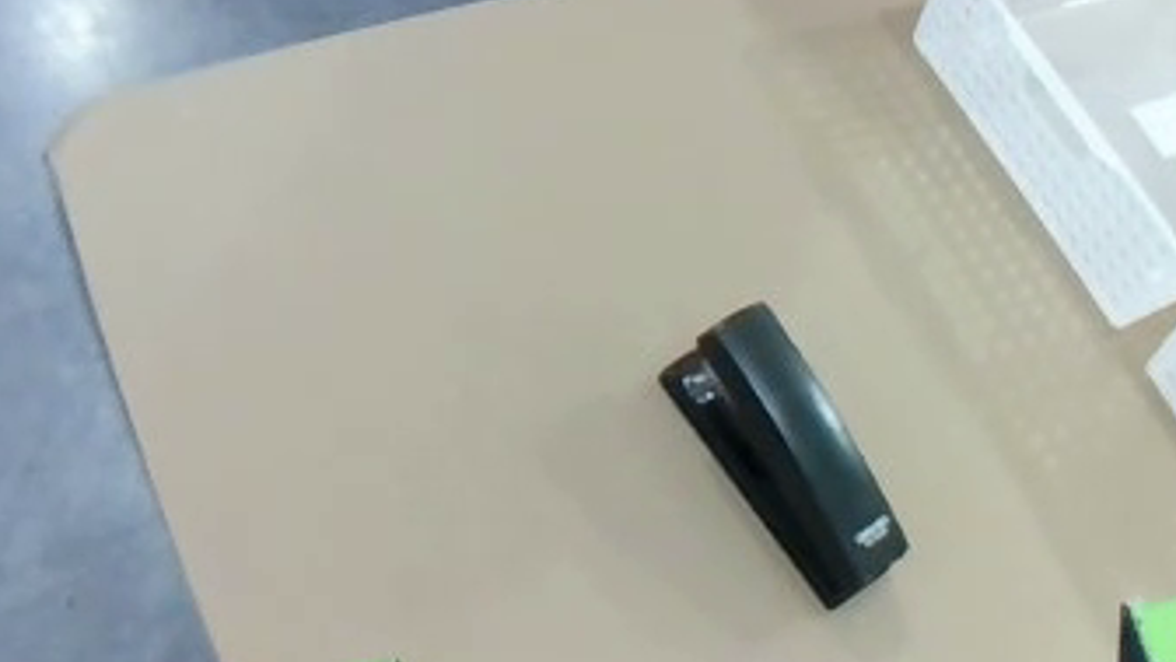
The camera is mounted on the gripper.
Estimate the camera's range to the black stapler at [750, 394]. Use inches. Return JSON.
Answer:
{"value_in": 18.5}
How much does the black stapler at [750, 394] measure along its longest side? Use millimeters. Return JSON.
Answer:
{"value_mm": 112}
